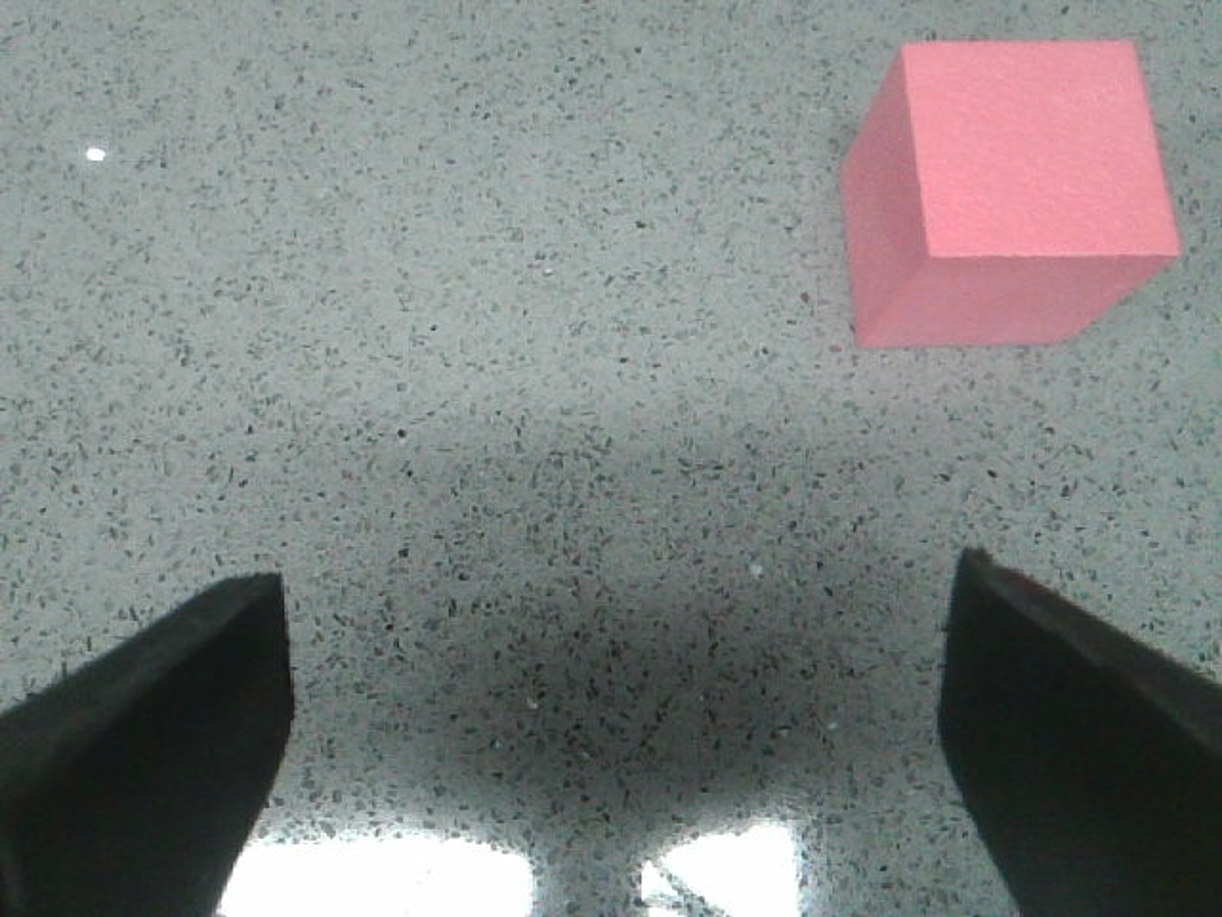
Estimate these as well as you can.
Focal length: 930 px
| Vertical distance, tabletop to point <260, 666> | 15.4 centimetres |
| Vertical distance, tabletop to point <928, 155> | 5.7 centimetres |
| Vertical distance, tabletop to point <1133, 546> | 0.0 centimetres |
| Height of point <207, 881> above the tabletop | 15.9 centimetres |
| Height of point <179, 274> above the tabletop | 0.0 centimetres |
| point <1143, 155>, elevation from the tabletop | 5.7 centimetres |
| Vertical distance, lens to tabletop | 25.0 centimetres |
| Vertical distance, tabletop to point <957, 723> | 14.8 centimetres |
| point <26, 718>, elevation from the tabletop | 17.7 centimetres |
